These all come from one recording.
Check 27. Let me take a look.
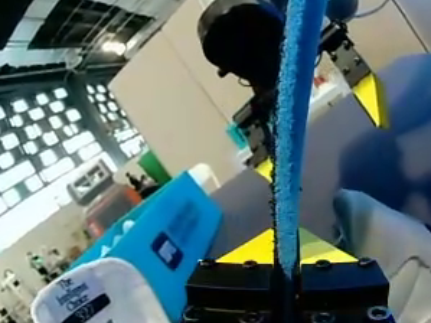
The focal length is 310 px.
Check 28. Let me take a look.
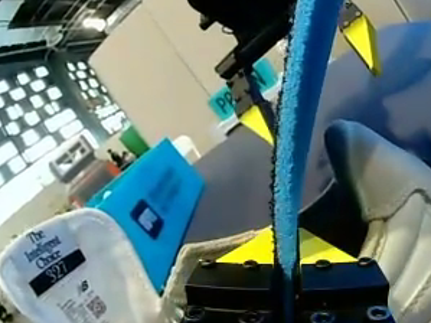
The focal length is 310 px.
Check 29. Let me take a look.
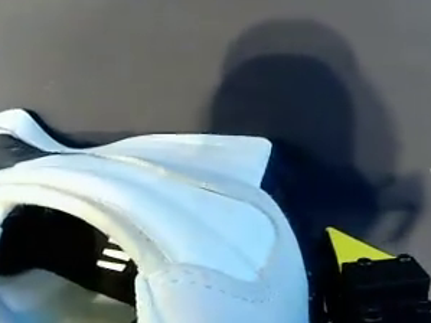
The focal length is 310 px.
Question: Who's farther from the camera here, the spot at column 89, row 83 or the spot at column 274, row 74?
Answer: My answer is the spot at column 89, row 83.

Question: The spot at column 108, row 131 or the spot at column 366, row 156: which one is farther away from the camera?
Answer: The spot at column 108, row 131, by depth.

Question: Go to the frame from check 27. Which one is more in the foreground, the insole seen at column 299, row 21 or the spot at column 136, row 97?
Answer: The insole seen at column 299, row 21 is nearer the lens.

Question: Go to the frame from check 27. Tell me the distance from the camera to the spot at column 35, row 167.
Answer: 6.84 m from the camera.

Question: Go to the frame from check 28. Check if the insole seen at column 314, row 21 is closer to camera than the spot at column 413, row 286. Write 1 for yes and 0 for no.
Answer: 1

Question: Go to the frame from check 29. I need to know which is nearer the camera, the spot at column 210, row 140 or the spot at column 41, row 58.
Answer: The spot at column 210, row 140, it seems.

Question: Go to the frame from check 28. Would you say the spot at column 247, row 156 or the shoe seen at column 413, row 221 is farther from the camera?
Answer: Probably the spot at column 247, row 156.

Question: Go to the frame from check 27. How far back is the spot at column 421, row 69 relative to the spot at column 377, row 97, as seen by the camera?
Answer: That's about 0.35 m.

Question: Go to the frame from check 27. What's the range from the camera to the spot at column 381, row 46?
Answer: About 1.71 m from the camera.

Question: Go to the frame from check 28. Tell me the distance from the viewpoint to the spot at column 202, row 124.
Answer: 2.53 m or so.

